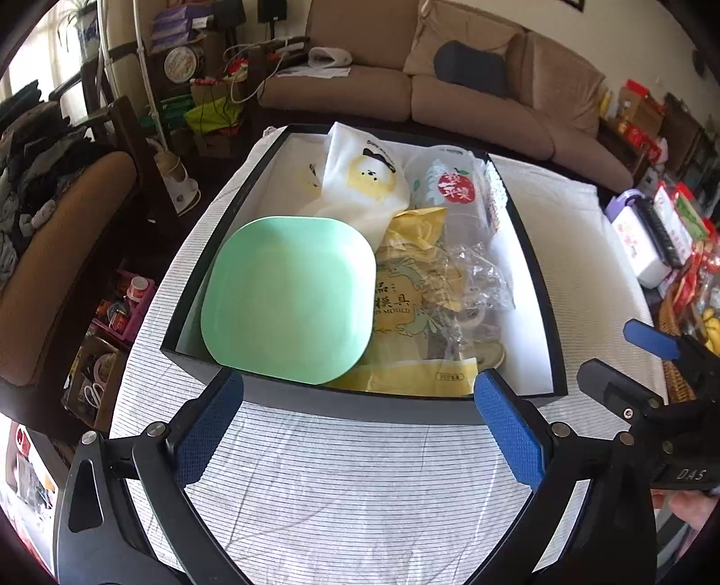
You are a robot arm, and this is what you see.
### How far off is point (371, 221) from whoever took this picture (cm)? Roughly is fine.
26 cm

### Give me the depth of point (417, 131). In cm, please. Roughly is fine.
93 cm

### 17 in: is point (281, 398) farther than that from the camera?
no

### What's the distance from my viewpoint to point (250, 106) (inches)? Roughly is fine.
37 in

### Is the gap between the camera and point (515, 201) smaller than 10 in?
no

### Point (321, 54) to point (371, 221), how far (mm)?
1236 mm

